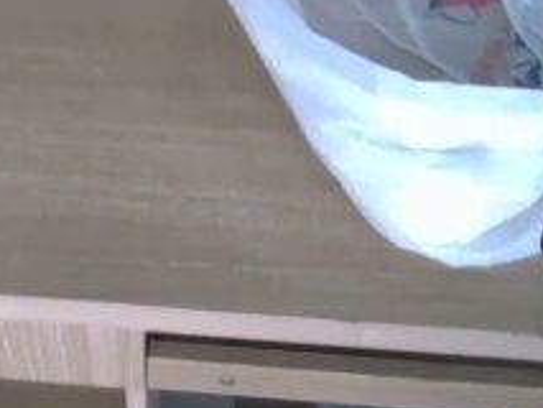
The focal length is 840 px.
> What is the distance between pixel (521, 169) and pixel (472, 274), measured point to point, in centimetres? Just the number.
7.1
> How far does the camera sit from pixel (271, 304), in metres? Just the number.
0.474
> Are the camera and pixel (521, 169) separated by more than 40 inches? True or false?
False
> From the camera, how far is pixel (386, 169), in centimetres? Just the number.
46.2
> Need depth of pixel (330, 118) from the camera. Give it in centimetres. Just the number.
46.6
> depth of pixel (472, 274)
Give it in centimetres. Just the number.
50.7
